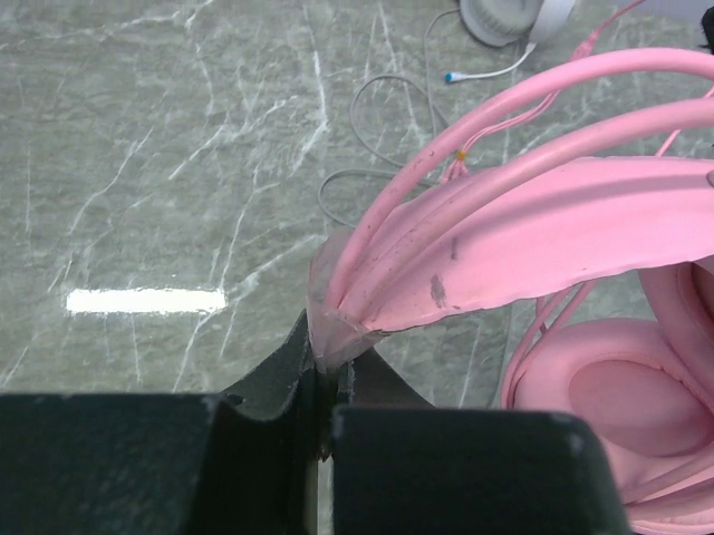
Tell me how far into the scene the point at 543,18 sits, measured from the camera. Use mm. 500 mm
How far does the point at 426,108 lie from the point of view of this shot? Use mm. 538 mm
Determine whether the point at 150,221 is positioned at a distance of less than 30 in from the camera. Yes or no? Yes
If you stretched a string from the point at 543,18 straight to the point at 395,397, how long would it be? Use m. 0.567 m
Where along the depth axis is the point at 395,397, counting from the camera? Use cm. 7.8 cm
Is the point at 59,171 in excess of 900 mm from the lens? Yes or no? No
